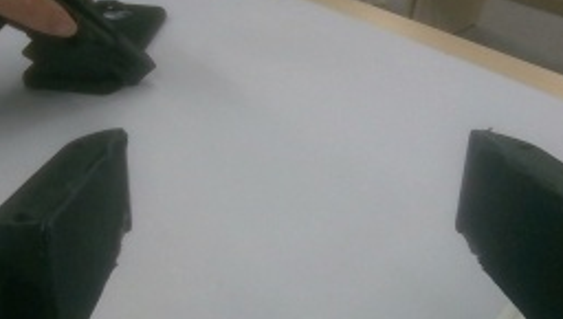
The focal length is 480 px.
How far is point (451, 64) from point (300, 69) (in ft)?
0.469

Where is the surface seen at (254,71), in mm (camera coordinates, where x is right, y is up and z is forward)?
(-24, 76, 409)

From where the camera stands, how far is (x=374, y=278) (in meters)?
0.251

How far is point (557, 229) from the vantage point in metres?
0.076

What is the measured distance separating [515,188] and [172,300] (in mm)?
183

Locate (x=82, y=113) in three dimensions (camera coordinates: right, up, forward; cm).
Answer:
(-14.6, 3.4, 34.2)

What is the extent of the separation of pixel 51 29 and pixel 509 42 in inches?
86.85

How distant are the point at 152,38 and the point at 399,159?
0.850 ft

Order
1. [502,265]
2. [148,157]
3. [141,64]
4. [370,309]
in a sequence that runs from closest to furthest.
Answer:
[502,265] → [370,309] → [148,157] → [141,64]

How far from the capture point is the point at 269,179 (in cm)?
30.4

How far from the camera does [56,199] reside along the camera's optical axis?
6.7 cm

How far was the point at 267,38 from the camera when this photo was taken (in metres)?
0.462

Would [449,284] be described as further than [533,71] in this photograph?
No

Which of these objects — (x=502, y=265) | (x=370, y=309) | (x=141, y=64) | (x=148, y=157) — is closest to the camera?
(x=502, y=265)

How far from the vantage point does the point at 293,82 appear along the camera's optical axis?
15.78 inches

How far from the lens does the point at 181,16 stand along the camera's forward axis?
0.488 meters

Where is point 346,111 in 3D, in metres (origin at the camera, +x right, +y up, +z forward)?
(0.050, 0.038, 0.372)

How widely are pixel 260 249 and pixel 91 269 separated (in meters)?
0.186

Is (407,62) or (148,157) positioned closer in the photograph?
(148,157)

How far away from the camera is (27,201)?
6.5 centimetres

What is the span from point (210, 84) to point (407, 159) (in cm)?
16.6

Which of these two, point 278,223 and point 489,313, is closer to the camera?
point 489,313

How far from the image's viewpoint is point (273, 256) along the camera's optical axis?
0.843 feet
